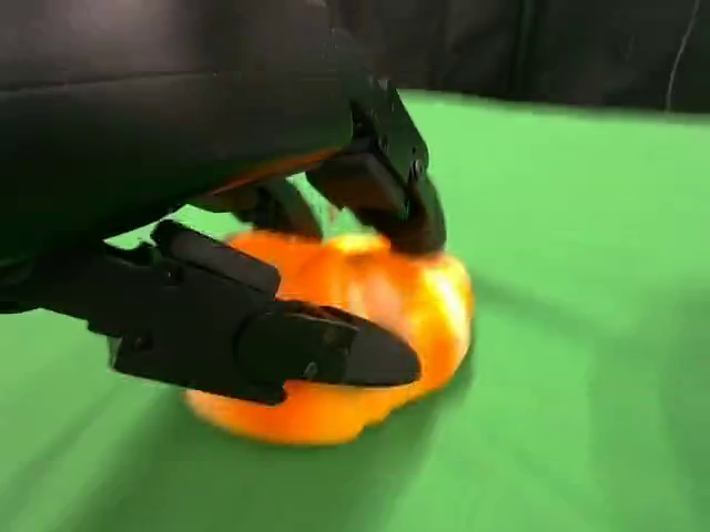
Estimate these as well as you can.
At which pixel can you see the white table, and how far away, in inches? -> I'd need a view that shows the white table, and this one doesn't.
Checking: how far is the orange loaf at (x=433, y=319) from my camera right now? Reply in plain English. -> From the look of it, the orange loaf at (x=433, y=319) is 5.2 inches from the camera.
